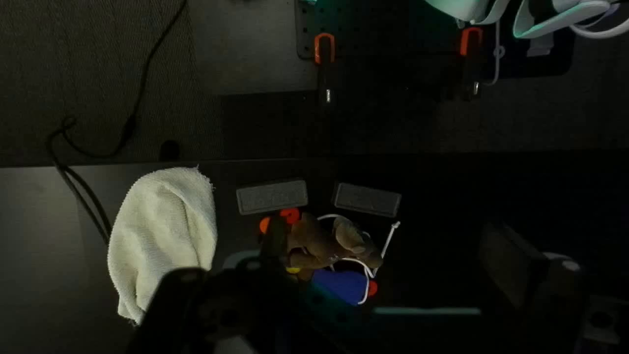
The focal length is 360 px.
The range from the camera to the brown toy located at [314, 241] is 24 inches.
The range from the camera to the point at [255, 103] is 54 inches.
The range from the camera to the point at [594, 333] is 4 inches.
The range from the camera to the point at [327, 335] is 3 inches.
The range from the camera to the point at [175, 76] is 52 inches.
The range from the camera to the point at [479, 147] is 58 inches.
